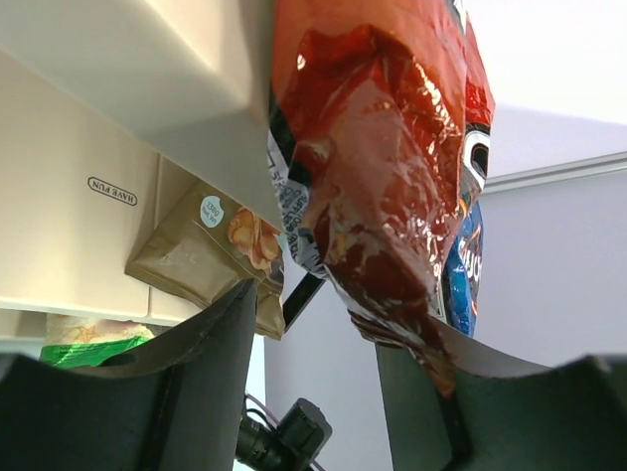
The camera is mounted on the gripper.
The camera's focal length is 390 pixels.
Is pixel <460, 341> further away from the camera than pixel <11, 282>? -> nope
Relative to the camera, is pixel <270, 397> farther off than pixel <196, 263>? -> yep
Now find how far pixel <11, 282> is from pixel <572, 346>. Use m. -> 0.86 m
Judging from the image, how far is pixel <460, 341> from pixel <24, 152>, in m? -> 0.26 m
